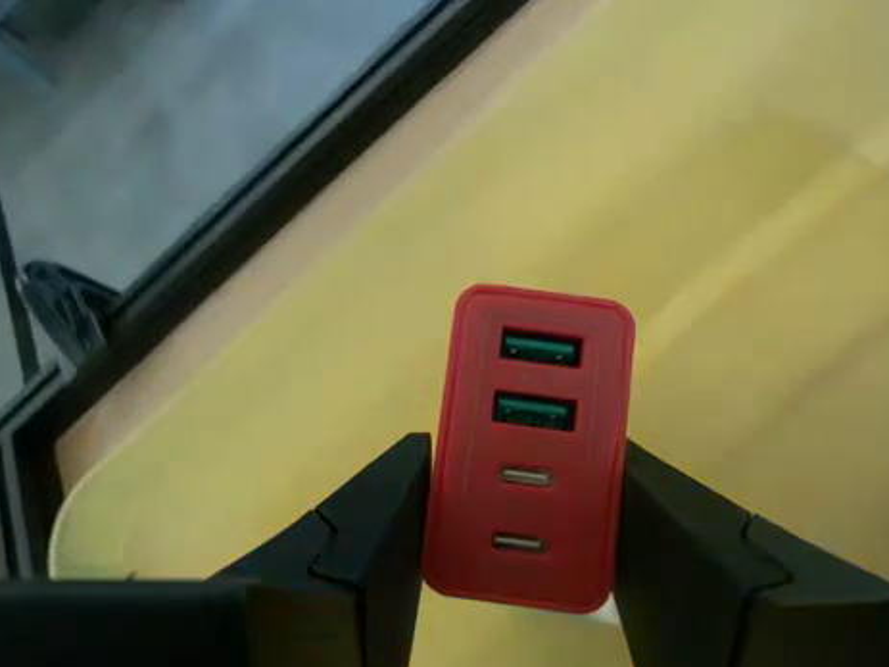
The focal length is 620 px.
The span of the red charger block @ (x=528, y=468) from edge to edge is 27 millimetres.
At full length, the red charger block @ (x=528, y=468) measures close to 45 millimetres.
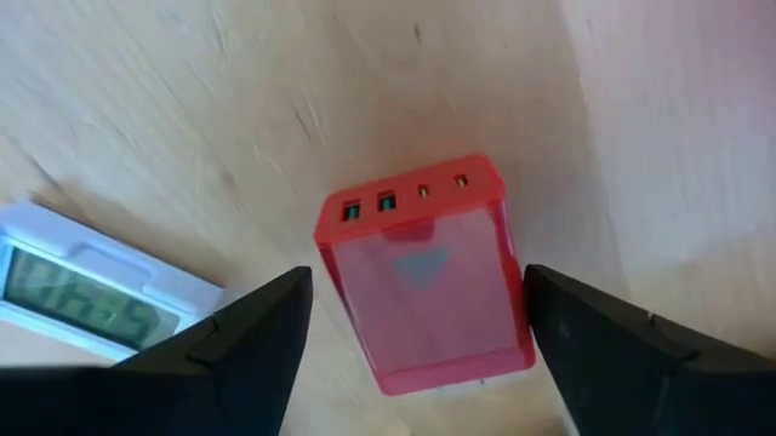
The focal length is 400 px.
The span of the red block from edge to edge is 42 millimetres.
